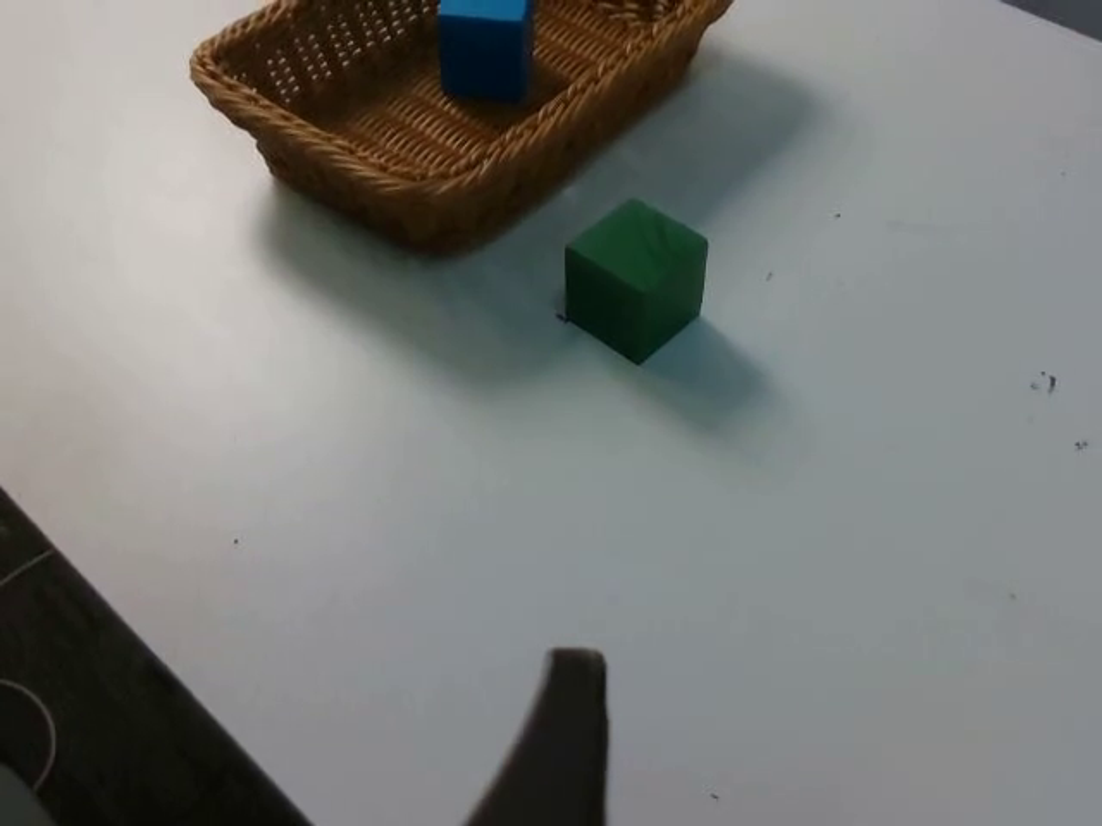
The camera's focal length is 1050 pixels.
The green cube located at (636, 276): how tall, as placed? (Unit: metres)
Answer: 0.051
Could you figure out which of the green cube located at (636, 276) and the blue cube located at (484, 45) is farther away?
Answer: blue cube
